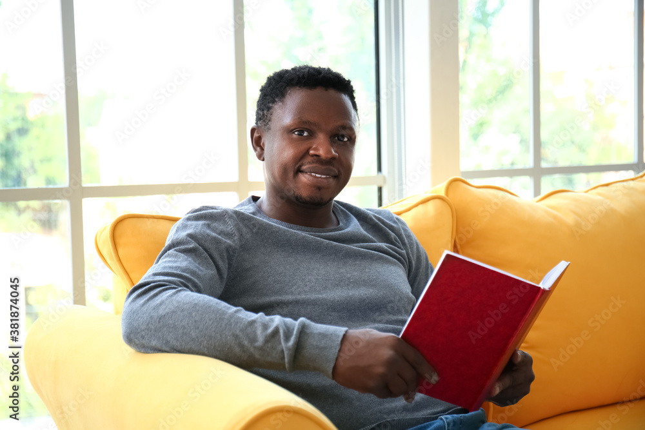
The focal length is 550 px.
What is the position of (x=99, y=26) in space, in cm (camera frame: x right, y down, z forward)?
(-68, -57, 167)

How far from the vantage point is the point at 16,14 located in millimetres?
1592

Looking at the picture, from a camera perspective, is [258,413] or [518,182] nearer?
[258,413]

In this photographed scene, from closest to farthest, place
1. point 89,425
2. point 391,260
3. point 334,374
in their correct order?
1. point 334,374
2. point 89,425
3. point 391,260

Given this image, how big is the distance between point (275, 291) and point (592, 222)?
0.92 m

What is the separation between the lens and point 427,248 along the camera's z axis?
1396 mm

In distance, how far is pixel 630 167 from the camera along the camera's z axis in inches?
98.7

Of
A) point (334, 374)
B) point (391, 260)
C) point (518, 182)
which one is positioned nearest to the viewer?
point (334, 374)

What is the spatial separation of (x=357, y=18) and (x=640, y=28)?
54.9 inches

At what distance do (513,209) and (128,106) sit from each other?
119 centimetres

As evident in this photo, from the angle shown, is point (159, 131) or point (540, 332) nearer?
point (540, 332)

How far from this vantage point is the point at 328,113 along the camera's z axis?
1178 mm

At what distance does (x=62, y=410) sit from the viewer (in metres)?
1.09

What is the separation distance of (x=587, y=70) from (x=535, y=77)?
0.33 m

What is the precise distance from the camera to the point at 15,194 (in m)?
1.60

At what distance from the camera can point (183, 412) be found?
2.20 feet

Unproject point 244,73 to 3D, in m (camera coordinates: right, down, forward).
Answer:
(-0.26, -0.47, 1.82)

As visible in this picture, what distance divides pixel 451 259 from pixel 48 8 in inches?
57.7

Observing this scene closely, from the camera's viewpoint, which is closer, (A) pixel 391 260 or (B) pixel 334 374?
(B) pixel 334 374

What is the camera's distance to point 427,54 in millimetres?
1875

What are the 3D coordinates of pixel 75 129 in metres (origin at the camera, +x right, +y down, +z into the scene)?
(-0.74, -0.25, 1.65)

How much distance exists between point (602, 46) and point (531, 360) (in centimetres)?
193

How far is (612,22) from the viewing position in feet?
8.04
